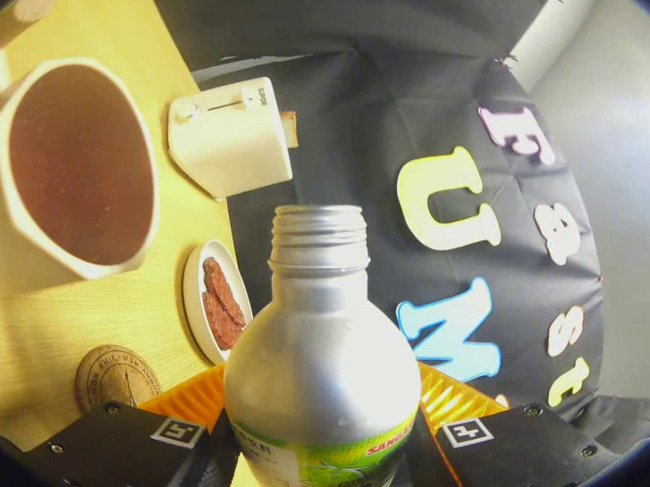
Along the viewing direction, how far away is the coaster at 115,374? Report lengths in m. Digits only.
0.130
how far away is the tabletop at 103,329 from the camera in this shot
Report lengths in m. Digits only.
0.139
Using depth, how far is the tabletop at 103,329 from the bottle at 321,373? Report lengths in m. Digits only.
0.157
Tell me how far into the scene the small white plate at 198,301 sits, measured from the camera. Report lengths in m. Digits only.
0.248
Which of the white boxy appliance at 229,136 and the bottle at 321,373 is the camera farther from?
white boxy appliance
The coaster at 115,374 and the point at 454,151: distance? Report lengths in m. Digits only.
0.975
